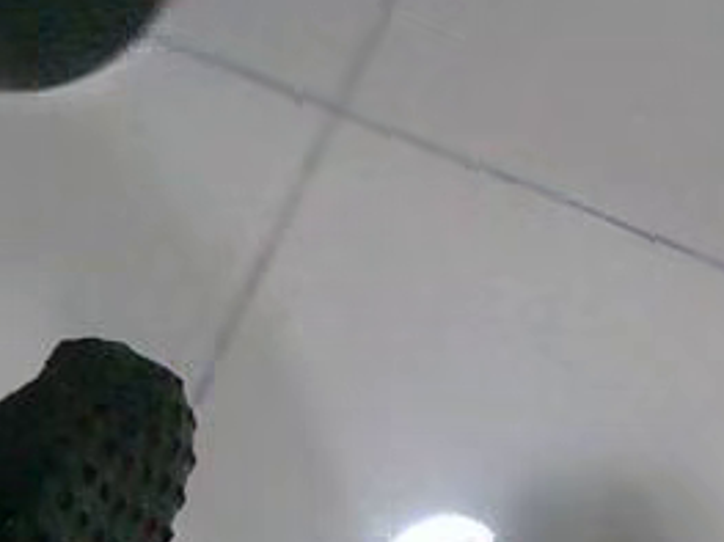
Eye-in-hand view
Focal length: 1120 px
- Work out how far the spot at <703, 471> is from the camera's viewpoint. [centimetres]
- 63.3 cm
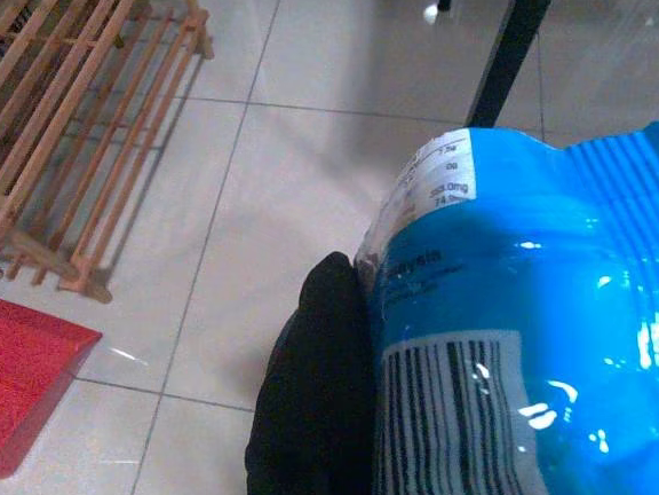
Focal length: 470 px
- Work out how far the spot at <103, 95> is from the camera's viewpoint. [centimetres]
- 85.1 cm
